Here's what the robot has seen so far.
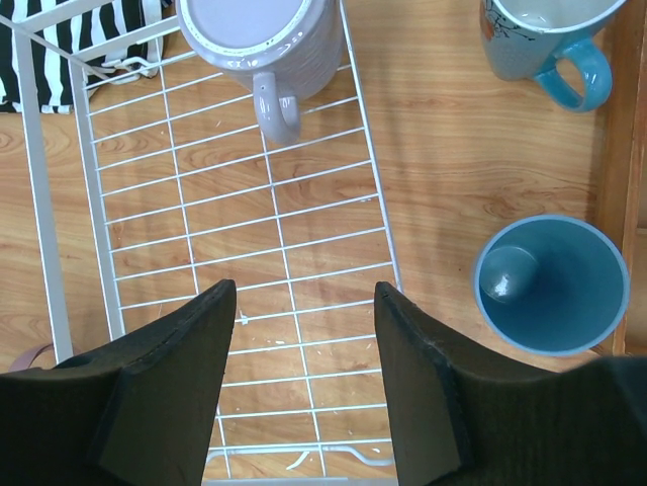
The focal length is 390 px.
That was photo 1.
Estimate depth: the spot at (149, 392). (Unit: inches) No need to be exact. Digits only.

3

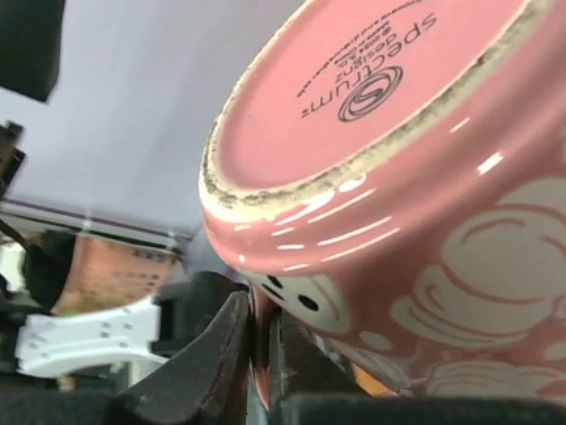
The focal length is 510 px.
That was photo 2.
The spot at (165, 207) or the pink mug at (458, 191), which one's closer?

pink mug at (458, 191)

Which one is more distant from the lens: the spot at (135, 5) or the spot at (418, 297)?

spot at (135, 5)

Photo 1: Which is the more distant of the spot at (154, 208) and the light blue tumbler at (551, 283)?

spot at (154, 208)

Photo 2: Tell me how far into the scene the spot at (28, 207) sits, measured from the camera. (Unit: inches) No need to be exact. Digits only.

30

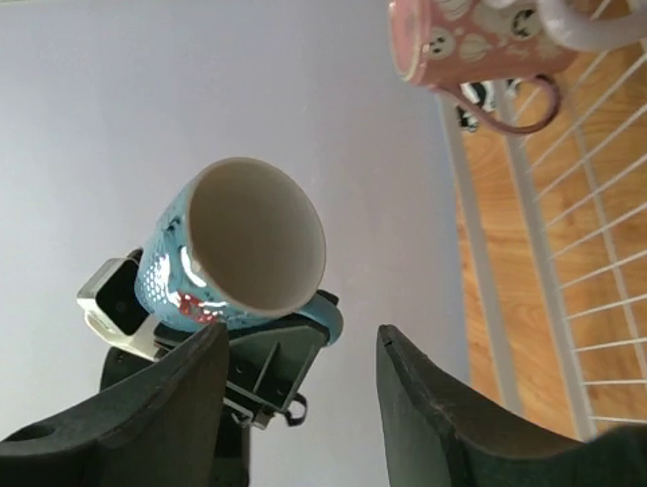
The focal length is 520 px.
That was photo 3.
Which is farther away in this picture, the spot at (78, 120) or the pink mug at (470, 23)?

spot at (78, 120)

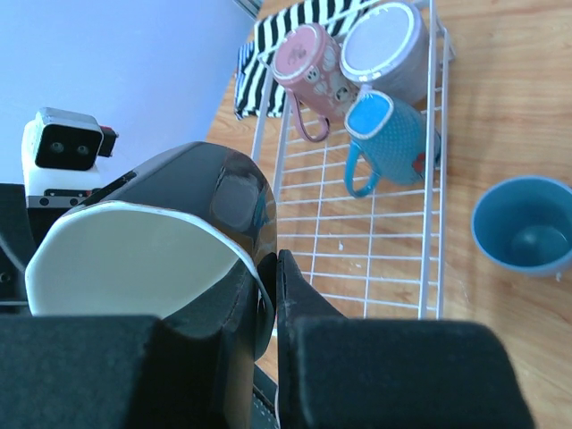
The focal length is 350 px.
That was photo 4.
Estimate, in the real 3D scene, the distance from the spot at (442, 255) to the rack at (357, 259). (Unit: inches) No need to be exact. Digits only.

6

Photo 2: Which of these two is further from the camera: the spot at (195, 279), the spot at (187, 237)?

spot at (187, 237)

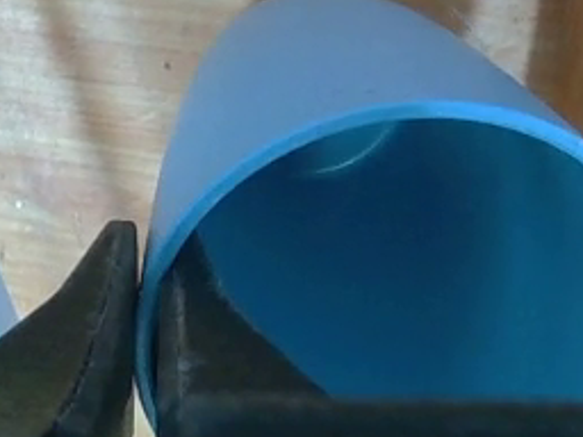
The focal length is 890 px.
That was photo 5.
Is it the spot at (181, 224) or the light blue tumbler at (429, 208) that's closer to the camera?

spot at (181, 224)

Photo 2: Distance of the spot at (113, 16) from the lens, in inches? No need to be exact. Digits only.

22

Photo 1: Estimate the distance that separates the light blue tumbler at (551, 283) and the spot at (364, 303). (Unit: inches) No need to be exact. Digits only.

6

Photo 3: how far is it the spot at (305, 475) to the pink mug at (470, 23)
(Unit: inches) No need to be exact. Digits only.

30

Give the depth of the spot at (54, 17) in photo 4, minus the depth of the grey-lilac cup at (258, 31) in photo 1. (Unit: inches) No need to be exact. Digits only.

16

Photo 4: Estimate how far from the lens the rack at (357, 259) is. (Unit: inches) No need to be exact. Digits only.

19

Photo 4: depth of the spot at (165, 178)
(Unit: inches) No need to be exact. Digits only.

5

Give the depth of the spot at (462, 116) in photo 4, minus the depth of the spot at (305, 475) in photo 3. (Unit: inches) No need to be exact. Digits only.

-17

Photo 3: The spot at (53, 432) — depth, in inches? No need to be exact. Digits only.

3

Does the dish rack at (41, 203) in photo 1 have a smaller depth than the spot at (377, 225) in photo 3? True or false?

true

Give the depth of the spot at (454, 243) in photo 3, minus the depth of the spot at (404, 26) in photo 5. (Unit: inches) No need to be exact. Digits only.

28

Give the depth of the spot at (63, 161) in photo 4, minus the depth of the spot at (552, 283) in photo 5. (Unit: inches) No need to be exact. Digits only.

5

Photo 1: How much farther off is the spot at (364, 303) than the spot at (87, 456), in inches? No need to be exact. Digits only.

11

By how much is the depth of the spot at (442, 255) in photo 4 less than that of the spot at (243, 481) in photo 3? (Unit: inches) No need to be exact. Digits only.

3

